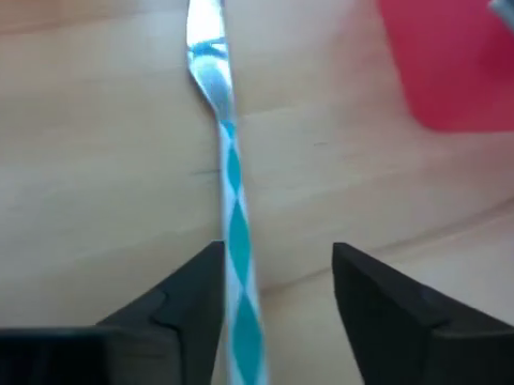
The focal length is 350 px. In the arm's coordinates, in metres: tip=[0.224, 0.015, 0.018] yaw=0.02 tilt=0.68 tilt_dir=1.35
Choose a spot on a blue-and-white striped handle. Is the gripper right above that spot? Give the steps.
Blue-and-white striped handle: at (236, 218)
Spot straight below the gripper: (259, 266)
Gap right in the picture: about -0.010 m
Gap up in the picture: about 0.019 m
Picture right, in the arm's axes = (cos(yaw), sin(yaw)) = (cos(0.02), sin(0.02)) = (1.000, 0.020)
Picture up, in the arm's axes = (-sin(yaw), cos(yaw)) = (-0.020, 1.000)
Move = gap right * picture right + gap up * picture up = -0.010 * (1.000, 0.020) + 0.019 * (-0.020, 1.000) = (-0.010, 0.019) m
Target = tip + move = (0.224, 0.015) + (-0.010, 0.019) = (0.214, 0.034) m
Length of the move = sqrt((-0.010)^2 + 0.019^2) = 0.021 m
Lined up (within 0.02 m)? 0.021 >= 0.02, so no
